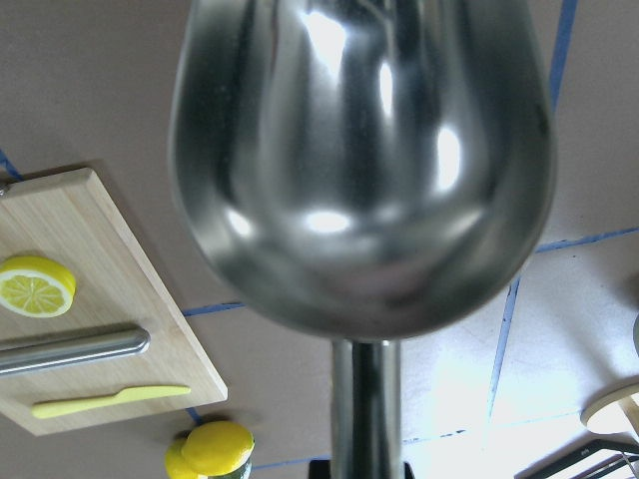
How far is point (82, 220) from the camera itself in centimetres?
34.6

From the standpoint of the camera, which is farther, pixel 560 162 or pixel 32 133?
pixel 560 162

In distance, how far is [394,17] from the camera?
0.446ft

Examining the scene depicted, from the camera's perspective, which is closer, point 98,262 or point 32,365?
point 98,262

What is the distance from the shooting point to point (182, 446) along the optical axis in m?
0.615

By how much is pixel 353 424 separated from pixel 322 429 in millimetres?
608

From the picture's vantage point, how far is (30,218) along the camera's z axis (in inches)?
13.35

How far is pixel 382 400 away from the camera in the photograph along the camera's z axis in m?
0.108

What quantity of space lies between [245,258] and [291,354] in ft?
1.417

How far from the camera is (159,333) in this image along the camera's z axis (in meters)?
0.448

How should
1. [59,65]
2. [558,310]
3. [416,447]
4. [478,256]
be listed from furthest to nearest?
[416,447], [558,310], [59,65], [478,256]

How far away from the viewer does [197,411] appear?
23.27 inches

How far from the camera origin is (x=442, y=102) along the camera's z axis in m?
0.123

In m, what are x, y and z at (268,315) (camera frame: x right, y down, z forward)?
(-0.014, 0.020, 0.118)

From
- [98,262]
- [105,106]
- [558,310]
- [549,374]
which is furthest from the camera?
[549,374]

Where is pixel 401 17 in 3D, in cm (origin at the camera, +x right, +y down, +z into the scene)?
(2.4, -6.5, 13.6)

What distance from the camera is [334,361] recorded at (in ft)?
0.363

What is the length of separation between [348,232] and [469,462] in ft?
2.803

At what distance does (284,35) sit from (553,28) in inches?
9.88

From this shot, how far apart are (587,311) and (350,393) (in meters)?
0.524

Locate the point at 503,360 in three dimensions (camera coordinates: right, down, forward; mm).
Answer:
(234, 157, 590)

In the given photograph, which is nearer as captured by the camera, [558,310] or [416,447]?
[558,310]

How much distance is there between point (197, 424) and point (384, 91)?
1.947ft
